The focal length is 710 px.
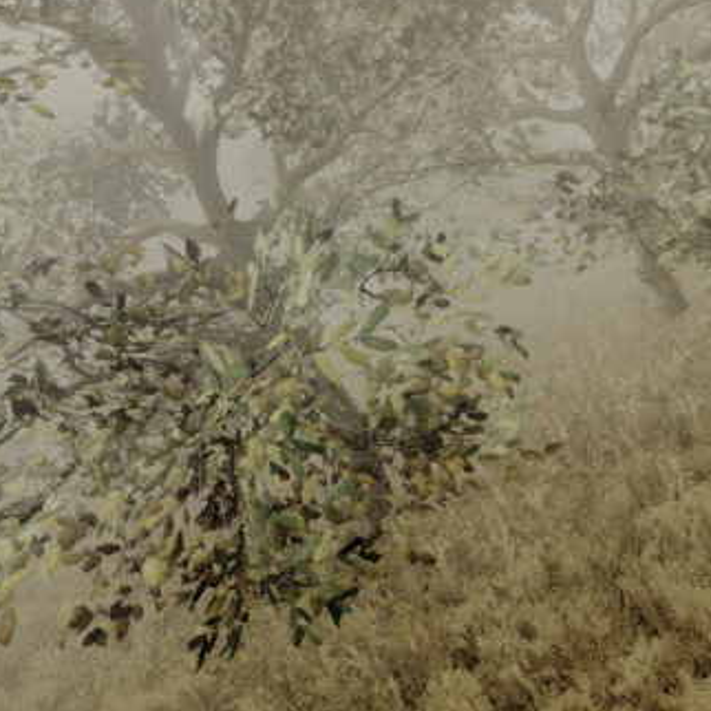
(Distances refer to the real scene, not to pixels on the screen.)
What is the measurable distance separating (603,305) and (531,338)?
1663 millimetres

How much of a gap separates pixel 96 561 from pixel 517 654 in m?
3.31

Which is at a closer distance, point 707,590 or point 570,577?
point 707,590

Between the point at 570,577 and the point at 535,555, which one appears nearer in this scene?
the point at 570,577

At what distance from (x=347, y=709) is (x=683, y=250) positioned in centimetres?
526

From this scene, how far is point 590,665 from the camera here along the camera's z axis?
18.2ft

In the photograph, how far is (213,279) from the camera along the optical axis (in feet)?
25.8

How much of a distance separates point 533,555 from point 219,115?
588cm

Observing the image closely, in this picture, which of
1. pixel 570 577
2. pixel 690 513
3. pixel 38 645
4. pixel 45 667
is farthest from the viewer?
pixel 38 645

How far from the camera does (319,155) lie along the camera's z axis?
937 centimetres

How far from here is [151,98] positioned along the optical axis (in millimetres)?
8540

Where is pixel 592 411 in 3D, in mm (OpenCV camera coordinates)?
(2930, 630, 8798)

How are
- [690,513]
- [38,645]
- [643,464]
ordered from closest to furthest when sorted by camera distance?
[690,513] < [643,464] < [38,645]

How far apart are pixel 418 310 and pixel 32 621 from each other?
10.8m

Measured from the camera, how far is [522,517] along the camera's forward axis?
7806 mm

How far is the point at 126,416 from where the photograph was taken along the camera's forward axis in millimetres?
4773

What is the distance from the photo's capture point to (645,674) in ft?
16.2

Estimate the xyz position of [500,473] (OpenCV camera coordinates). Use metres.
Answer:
(1.86, 1.43, 9.31)

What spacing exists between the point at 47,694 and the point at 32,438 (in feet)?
16.6

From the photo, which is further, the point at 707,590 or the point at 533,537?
the point at 533,537

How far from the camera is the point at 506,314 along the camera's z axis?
19434mm

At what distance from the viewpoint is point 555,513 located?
7.29m
